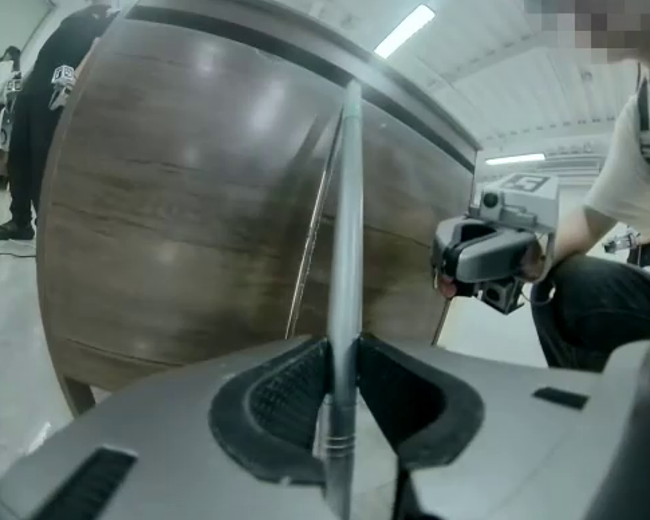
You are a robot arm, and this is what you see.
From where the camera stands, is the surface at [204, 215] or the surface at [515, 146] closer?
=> the surface at [204, 215]
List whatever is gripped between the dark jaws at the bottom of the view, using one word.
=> Rod
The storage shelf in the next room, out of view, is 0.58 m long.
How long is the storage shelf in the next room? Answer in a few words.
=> 0.58 m
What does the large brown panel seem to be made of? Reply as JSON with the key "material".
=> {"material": "wood"}
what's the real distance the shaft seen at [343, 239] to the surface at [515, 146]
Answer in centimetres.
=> 411.4 cm
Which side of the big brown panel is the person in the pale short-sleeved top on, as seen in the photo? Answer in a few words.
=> to the right of it
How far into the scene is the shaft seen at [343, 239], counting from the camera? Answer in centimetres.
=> 12.4 cm
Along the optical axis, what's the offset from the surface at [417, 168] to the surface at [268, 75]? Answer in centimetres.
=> -12.7 cm
